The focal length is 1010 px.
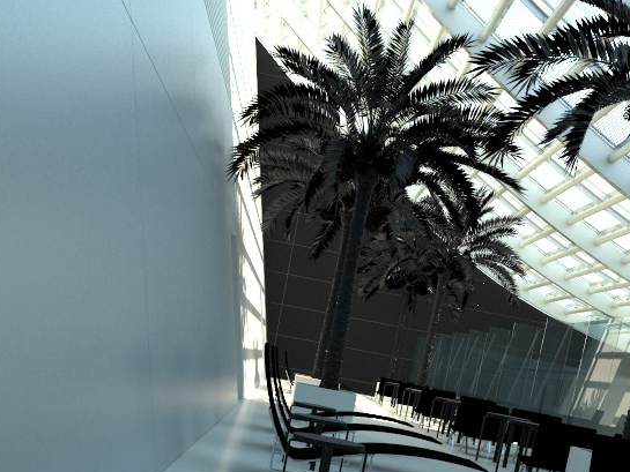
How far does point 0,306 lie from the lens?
3.73 m

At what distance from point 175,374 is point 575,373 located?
36.5 feet

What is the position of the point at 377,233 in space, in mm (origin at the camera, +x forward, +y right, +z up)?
(41894, 2514, 47)

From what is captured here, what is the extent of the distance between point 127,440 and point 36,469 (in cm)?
226

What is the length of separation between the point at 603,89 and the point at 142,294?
18.3 feet

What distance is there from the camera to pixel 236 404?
59.1 feet

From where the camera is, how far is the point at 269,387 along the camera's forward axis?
869 cm

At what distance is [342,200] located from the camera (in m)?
22.3

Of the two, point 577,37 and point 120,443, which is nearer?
point 120,443

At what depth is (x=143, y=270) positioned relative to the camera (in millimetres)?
7483

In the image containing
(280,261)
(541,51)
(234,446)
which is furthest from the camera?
(280,261)

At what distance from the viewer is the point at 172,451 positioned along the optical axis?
8.46 metres

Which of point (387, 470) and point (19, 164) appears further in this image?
point (387, 470)

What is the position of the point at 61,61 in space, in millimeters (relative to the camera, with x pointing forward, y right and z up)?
(5198, -1223, 815)

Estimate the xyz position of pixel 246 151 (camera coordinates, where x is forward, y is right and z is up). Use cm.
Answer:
(1668, -108, 128)

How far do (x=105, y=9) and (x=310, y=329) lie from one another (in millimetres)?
35180

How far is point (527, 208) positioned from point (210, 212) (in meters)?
18.3

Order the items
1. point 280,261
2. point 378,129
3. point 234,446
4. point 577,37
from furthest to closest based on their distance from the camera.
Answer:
1. point 280,261
2. point 378,129
3. point 577,37
4. point 234,446

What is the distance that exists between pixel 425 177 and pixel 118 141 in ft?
37.6

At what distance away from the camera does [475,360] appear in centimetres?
2758

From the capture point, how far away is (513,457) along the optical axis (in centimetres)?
1696

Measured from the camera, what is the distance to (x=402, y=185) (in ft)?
56.3
